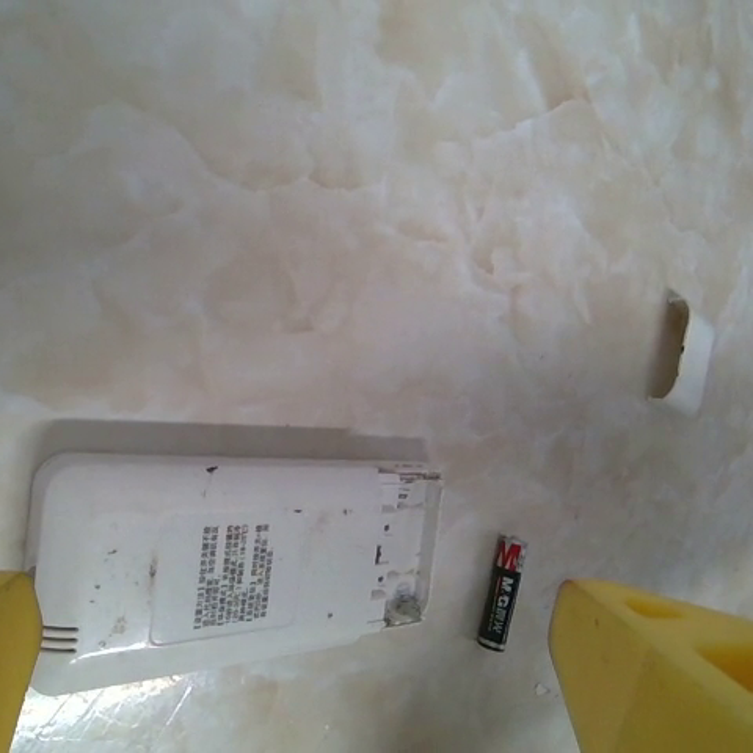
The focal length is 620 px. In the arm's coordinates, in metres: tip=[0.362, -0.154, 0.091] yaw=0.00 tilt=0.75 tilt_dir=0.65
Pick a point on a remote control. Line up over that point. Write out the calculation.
Remote control: at (225, 573)
Where the gripper would land: (143, 525)
Gap right in the picture ≈ 0.021 m
Gap up in the picture ≈ -0.016 m
Picture right, in the arm's axes = (cos(yaw), sin(yaw)) = (cos(0.00), sin(0.00)) = (1.000, 0.000)
Picture up, in the arm's axes = (-sin(yaw), cos(yaw)) = (0.000, 1.000)
Move = gap right × picture right + gap up × picture up = 0.021 × (1.000, 0.000) + (-0.016) × (0.000, 1.000) = (0.021, -0.016) m
New position = tip + move = (0.362, -0.154) + (0.021, -0.016) = (0.383, -0.170) m
Length of the move = √(0.021² + (-0.016)²) = 0.026 m
Lined up before moving (within 0.02 m)? 0.026 ≥ 0.02, so no
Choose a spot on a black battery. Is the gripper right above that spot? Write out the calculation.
Black battery: at (504, 590)
Where the gripper would land: (143, 525)
Gap right in the picture ≈ 0.147 m
Gap up in the picture ≈ -0.050 m
Picture right, in the arm's axes = (cos(yaw), sin(yaw)) = (cos(0.00), sin(0.00)) = (1.000, 0.000)
Picture up, in the arm's axes = (-sin(yaw), cos(yaw)) = (0.000, 1.000)
Move = gap right × picture right + gap up × picture up = 0.147 × (1.000, 0.000) + (-0.050) × (0.000, 1.000) = (0.147, -0.050) m
New position = tip + move = (0.362, -0.154) + (0.147, -0.050) = (0.509, -0.204) m
Length of the move = √(0.147² + (-0.050)²) = 0.155 m
Lined up (within 0.02 m)? 0.155 ≥ 0.02, so no
